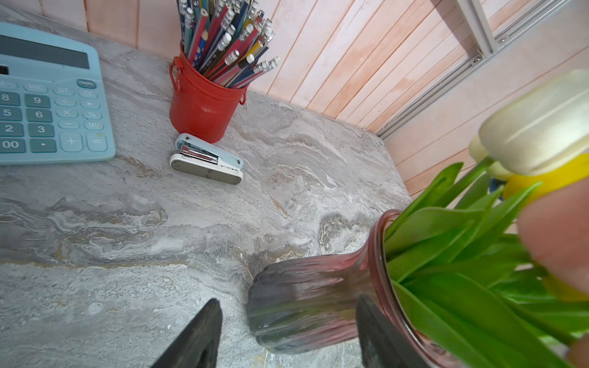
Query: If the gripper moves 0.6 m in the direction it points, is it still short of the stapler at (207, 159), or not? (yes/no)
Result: No.
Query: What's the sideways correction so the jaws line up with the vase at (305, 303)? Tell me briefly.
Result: 0.015 m right to line up with the vase at (305, 303).
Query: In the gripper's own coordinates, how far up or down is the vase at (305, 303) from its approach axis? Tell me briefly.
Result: It's 0.091 m down in the gripper's frame.
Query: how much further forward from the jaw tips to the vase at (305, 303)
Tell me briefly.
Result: 0.066 m in the pointing direction.
